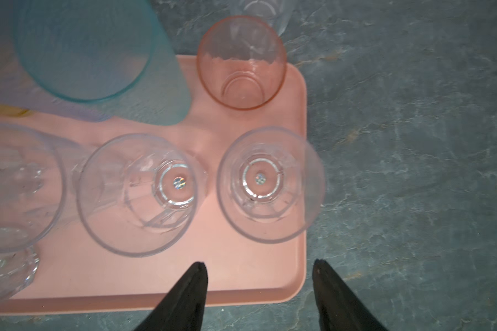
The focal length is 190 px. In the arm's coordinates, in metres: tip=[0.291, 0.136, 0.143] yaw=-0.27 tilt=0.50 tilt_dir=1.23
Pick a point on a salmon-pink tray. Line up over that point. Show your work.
Salmon-pink tray: at (85, 278)
Where the gripper would land: (252, 212)
Error right in the image ≈ -0.193 m
Error up in the image ≈ -0.069 m
Image right, in the arm's axes = (cos(yaw), sin(yaw)) = (cos(-0.27), sin(-0.27)) = (0.964, -0.267)
Image up, in the arm's axes = (-sin(yaw), cos(yaw)) = (0.267, 0.964)
Move = error right × image right + error up × image up = -0.193 × (0.964, -0.267) + (-0.069) × (0.267, 0.964) = (-0.204, -0.015) m
Target = tip + move = (0.291, 0.136) + (-0.204, -0.015) = (0.087, 0.121) m
Length of the move = √((-0.204)² + (-0.015)²) = 0.205 m
Lined up to begin with (within 0.02 m)? 0.205 ≥ 0.02, so no
